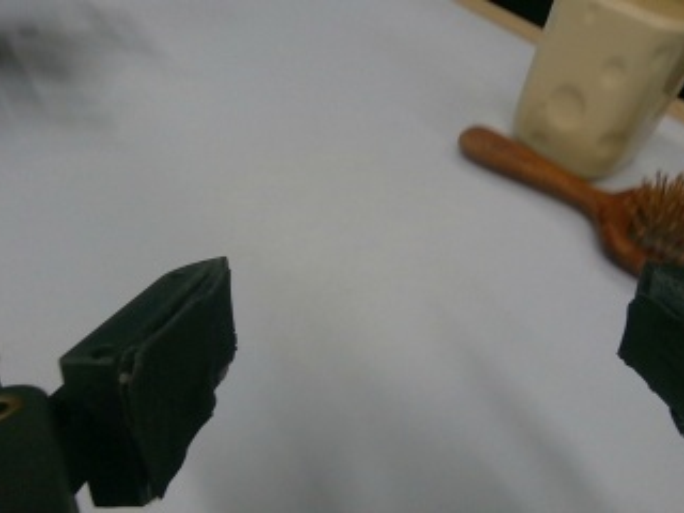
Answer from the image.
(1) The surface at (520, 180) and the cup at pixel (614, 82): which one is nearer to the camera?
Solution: The cup at pixel (614, 82).
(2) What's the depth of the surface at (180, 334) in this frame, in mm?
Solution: 74 millimeters.
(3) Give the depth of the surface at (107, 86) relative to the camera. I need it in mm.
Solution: 356 millimeters.
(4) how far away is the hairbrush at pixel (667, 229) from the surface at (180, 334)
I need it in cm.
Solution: 27.1 centimeters.
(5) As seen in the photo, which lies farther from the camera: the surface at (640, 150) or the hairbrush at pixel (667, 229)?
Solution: The surface at (640, 150).
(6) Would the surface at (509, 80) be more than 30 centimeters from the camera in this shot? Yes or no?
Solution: Yes.
